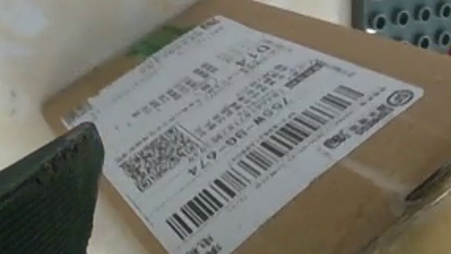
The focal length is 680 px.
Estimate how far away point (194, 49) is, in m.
0.263
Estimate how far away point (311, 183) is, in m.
0.170
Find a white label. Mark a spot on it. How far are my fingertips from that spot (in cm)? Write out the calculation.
Where the fingertips would meet: pixel (293, 136), depth ≈ 14.9 cm
White label: pixel (234, 117), depth ≈ 20.9 cm
Ahead = object depth − fingertip depth = 20.9 − 14.9 = 6.0 cm
Right of the fingertips ≈ -1.8 cm
Down from the fingertips ≈ 0.2 cm
Straight-line distance = √(ahead² + right² + down²) = √(6.0² + (-1.8)² + 0.2²) = 6.3 cm
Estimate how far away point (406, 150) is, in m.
0.166
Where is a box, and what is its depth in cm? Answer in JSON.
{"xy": [289, 125], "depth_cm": 19.4}
